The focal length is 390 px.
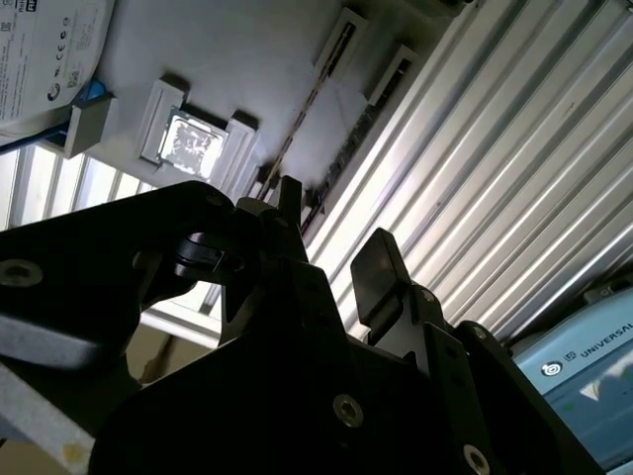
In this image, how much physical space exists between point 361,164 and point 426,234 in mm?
79

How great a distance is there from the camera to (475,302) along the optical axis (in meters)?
0.339

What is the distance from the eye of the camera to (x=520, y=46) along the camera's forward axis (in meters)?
0.237

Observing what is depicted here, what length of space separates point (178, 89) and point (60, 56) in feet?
0.197

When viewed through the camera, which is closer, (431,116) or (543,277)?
(431,116)

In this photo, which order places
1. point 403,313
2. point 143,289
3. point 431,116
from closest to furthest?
point 143,289 < point 403,313 < point 431,116

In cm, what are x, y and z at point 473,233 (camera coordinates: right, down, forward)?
(12.3, -0.3, 30.3)

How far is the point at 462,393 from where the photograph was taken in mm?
78

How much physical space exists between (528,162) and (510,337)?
172 millimetres

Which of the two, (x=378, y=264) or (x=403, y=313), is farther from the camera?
(x=378, y=264)

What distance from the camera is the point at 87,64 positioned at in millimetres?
216

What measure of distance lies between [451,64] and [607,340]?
0.253 m

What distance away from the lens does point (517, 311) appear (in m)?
0.344

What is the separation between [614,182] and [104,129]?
358 millimetres

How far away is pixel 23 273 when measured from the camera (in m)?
0.064

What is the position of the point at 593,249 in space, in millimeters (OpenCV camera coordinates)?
(224, 11, 312)

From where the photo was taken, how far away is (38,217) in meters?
0.293

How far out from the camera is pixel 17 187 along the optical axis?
28.0 cm

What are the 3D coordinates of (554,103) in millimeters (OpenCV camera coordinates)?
(157, -87, 254)

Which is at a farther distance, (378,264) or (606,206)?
(606,206)

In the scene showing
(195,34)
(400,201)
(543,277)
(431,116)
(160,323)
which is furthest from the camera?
(160,323)

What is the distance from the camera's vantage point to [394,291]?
0.412ft

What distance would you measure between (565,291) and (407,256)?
14.5 centimetres
